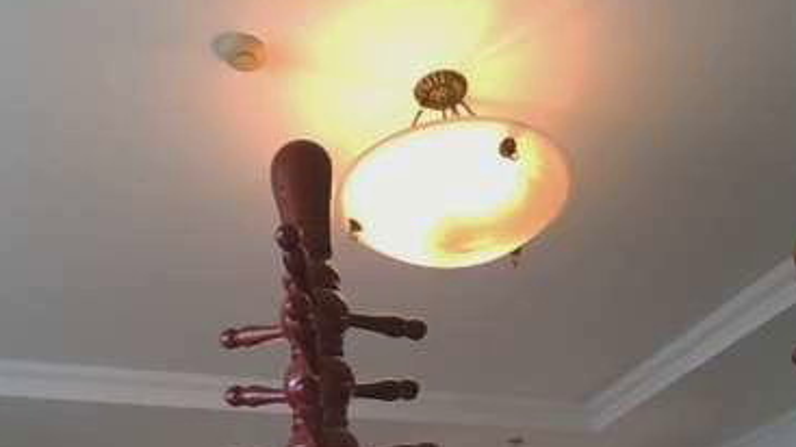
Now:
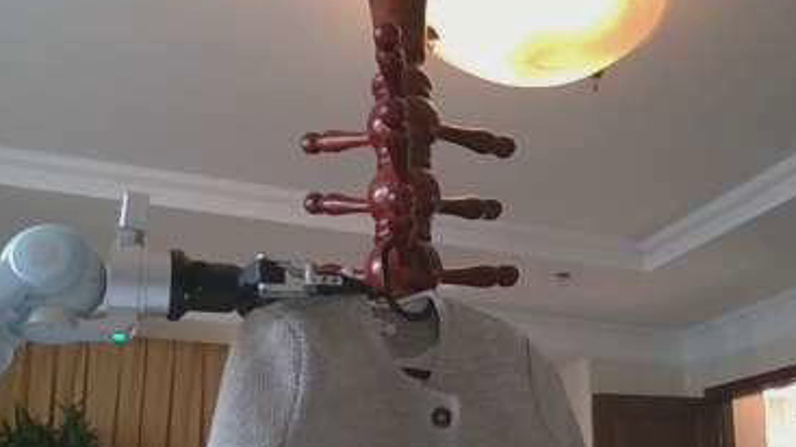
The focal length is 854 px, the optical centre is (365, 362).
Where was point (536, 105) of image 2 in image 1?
[462, 283]
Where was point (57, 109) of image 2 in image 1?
[4, 317]
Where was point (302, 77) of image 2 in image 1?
[241, 271]
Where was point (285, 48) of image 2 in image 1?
[223, 247]
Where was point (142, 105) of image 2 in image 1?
[87, 307]
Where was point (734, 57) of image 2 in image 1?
[644, 226]
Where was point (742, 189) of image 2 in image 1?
[675, 345]
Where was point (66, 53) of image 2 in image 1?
[11, 264]
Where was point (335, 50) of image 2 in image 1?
[270, 245]
